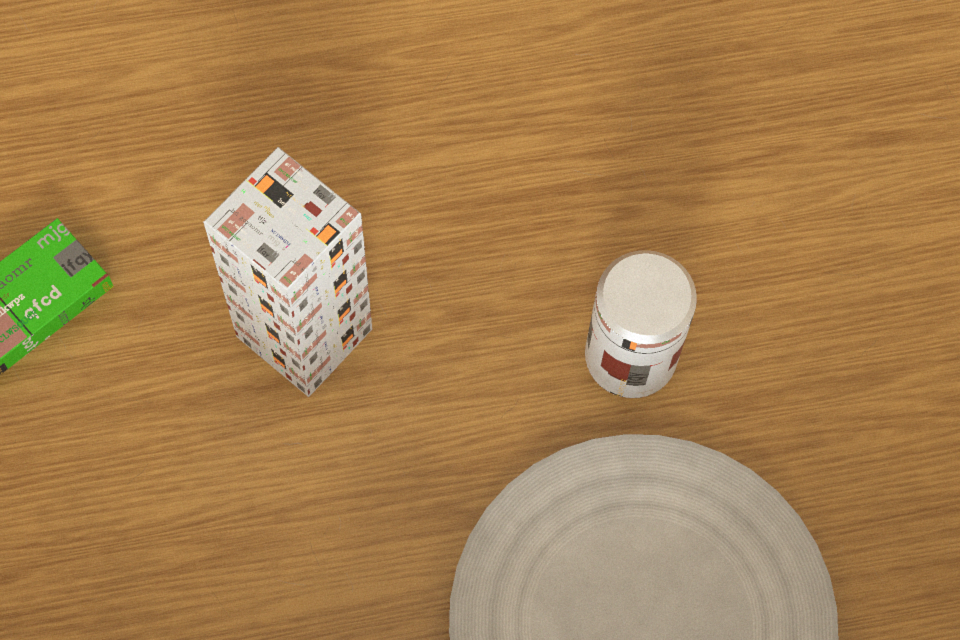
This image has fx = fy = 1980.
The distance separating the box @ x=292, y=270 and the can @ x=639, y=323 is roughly 0.24 m.
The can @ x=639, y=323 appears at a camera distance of 1.29 m.
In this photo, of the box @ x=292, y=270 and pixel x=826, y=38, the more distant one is pixel x=826, y=38.
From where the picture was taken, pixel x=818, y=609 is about 1.33 m away.
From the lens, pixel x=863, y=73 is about 1.49 m away.
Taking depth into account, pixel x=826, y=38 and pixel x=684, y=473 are 0.37 m apart.
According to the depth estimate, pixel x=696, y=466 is 1.37 m from the camera.
